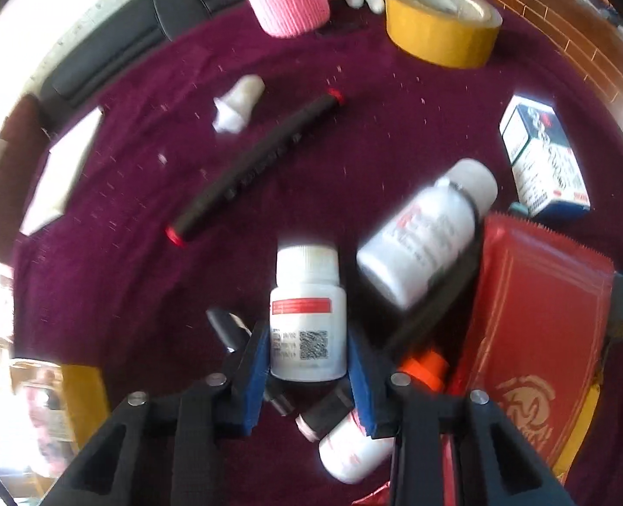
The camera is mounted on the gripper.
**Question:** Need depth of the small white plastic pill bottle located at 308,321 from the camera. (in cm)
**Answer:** 10.1

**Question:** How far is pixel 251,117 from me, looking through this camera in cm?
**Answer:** 18.1

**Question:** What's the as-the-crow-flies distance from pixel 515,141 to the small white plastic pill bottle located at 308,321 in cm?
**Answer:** 17.0

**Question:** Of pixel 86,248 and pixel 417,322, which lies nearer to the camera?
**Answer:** pixel 417,322

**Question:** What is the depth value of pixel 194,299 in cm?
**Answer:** 15.1

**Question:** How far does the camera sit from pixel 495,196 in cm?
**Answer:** 10.9

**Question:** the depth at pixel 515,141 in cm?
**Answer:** 12.5

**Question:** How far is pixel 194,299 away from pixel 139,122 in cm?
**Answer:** 22.2

